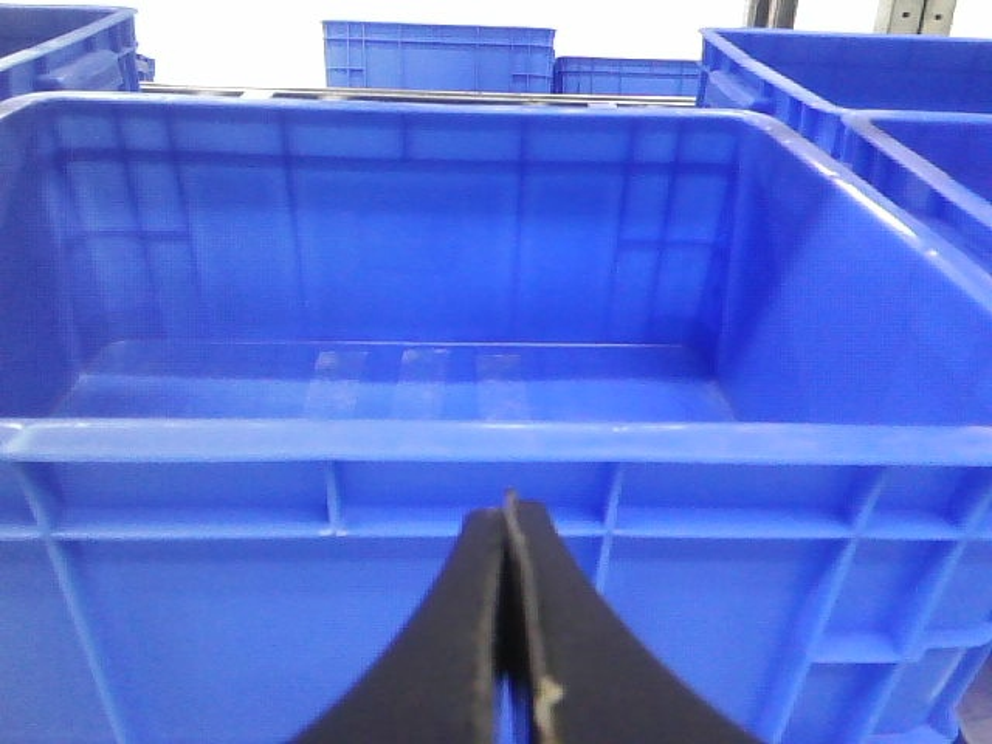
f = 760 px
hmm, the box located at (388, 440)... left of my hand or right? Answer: left
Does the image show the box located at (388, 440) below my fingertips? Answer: no
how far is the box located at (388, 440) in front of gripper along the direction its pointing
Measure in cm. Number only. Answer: 5.9
